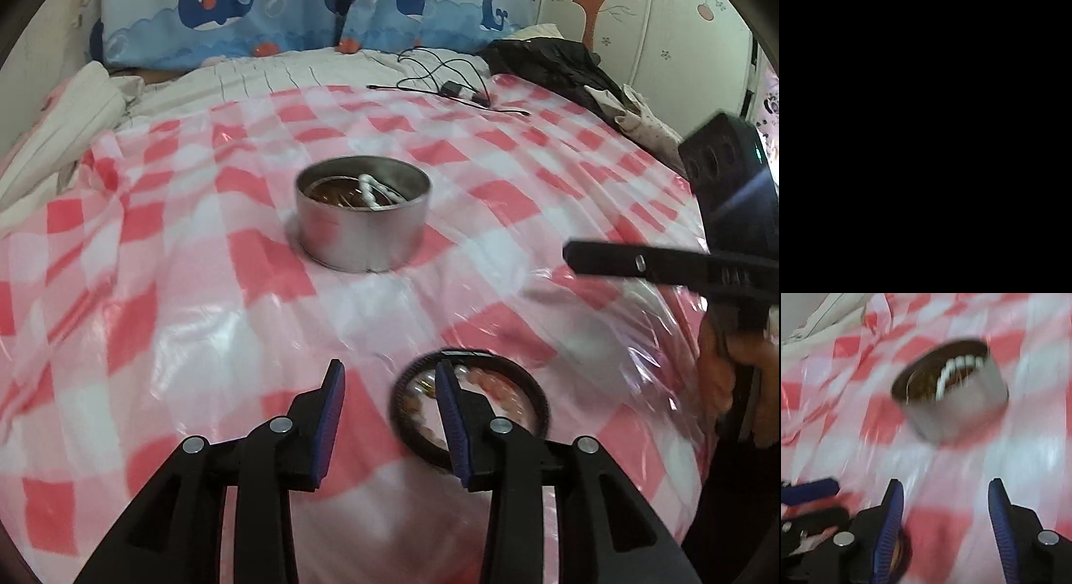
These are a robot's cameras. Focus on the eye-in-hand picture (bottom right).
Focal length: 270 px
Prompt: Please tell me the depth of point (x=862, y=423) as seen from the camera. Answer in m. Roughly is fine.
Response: 0.30 m

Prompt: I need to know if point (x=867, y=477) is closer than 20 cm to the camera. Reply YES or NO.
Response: NO

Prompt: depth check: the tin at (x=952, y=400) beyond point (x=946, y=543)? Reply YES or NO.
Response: YES

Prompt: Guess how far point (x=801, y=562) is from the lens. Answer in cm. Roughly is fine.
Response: 8 cm

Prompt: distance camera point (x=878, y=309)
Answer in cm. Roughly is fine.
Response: 50 cm

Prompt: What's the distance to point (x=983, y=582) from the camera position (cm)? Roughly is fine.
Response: 14 cm

